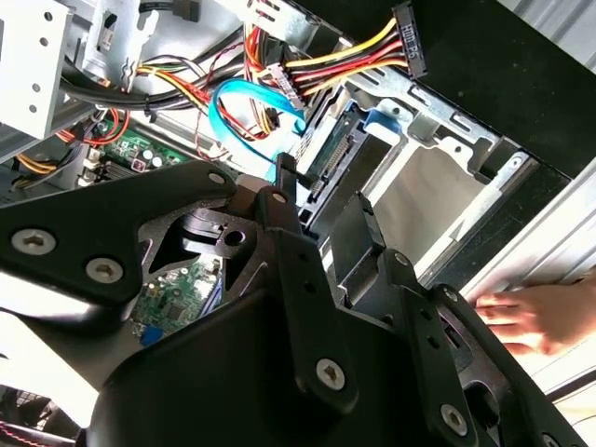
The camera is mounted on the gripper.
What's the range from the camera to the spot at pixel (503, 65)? I'd say 139 mm.
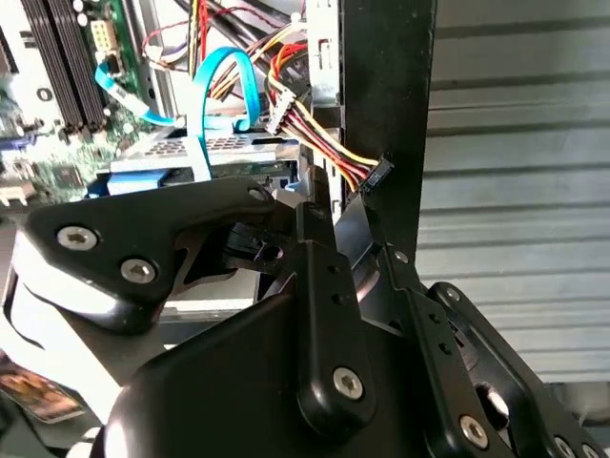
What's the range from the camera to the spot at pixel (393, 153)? I'd say 165 mm.
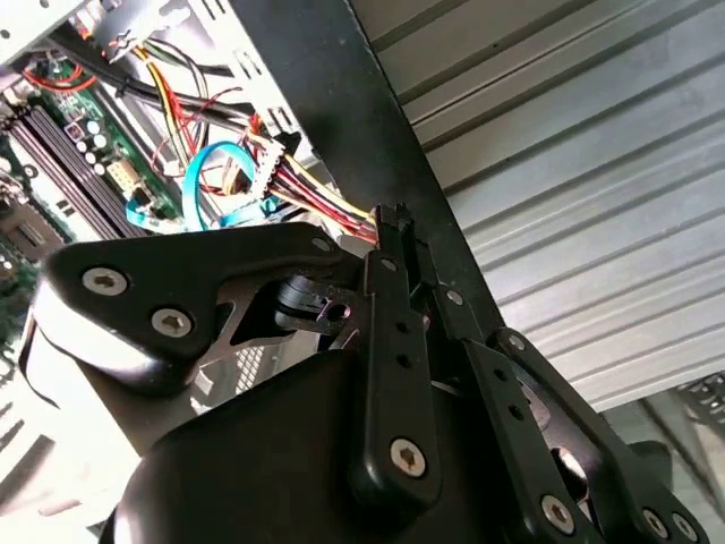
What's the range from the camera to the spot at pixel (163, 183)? I'd say 344 mm.
